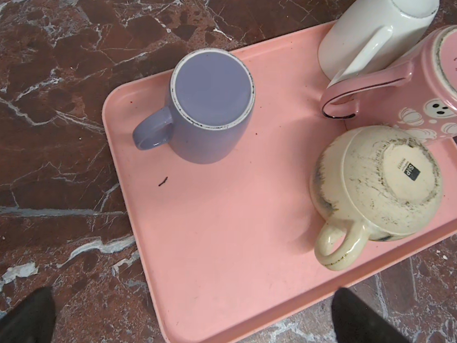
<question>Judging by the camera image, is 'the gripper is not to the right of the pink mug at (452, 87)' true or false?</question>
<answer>true</answer>
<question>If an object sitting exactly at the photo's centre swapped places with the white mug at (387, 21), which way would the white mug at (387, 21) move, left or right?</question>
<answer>left</answer>
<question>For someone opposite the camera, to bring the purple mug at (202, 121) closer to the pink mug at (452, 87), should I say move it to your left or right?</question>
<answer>left</answer>
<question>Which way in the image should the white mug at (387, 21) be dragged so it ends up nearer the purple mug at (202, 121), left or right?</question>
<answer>left</answer>
